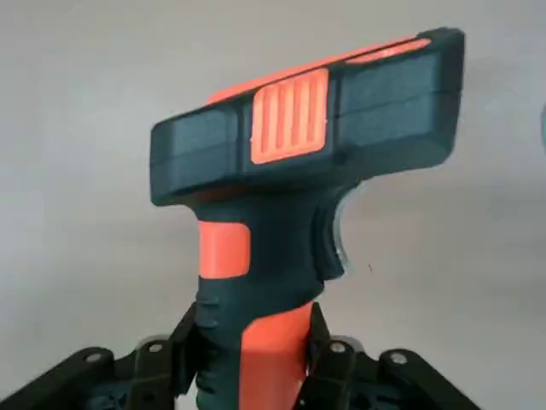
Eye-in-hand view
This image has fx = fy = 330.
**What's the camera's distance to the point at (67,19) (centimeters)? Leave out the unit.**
44

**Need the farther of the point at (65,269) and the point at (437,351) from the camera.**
point at (65,269)

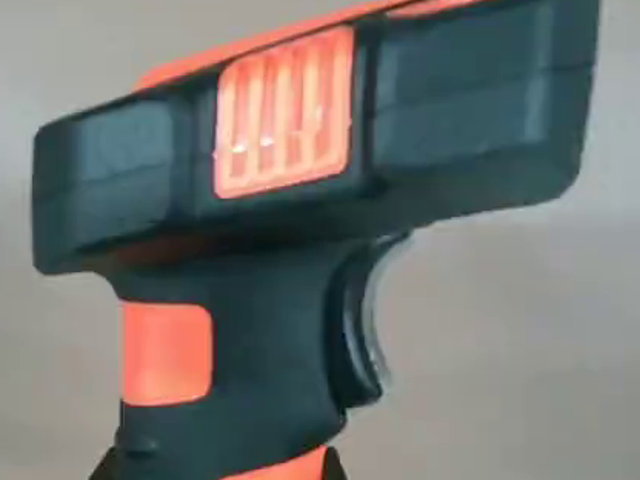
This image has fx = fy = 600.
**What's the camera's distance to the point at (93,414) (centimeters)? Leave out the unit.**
44

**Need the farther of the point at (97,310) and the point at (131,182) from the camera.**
point at (97,310)

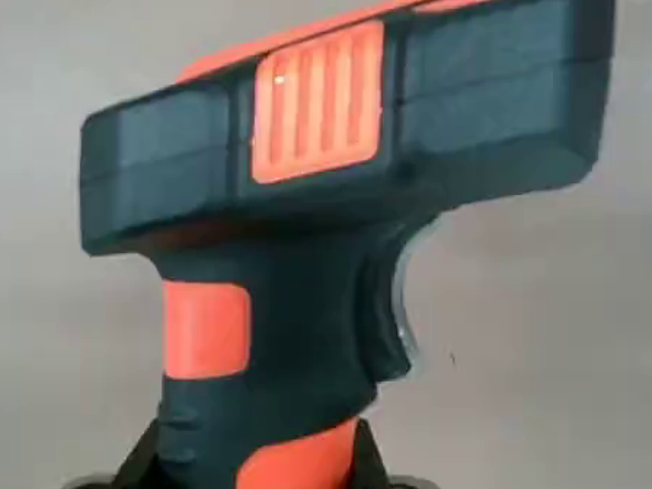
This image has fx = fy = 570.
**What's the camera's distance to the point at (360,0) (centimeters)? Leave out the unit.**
40

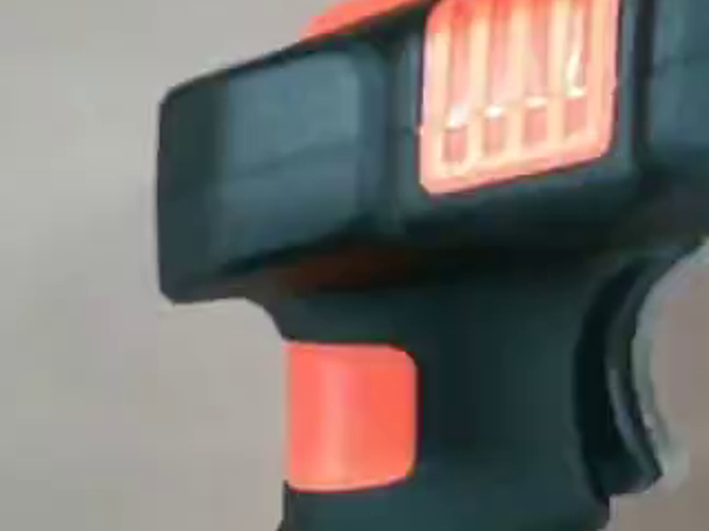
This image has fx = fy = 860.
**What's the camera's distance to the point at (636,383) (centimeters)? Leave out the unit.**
13

